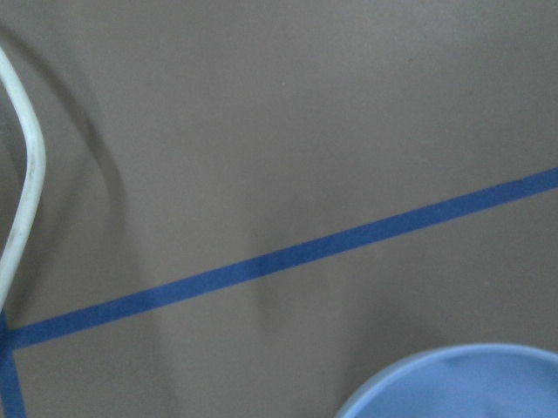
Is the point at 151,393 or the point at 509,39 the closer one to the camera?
the point at 151,393

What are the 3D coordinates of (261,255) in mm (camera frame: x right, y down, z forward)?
(-9, 21, 192)

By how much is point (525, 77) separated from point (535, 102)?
0.045 feet

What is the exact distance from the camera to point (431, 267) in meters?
0.195

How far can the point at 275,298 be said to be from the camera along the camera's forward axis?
0.191 meters

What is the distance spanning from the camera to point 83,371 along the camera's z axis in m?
0.184

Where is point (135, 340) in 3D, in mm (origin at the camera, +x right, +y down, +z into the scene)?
(-66, 60, 186)

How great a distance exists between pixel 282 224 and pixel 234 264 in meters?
0.029

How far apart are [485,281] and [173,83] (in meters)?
0.180

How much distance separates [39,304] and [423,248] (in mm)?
183

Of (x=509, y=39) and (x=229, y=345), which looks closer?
(x=229, y=345)

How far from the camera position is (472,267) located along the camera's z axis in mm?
196

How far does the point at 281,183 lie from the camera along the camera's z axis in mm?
196

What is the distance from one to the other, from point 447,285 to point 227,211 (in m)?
0.112

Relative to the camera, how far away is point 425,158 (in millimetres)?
201

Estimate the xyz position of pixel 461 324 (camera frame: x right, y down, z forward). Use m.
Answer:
(0.087, 0.054, 0.192)

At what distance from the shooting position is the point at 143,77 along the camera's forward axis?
7.90 inches

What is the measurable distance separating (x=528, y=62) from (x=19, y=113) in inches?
10.07

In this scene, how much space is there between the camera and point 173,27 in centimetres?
20.4

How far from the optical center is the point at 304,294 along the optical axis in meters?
0.191
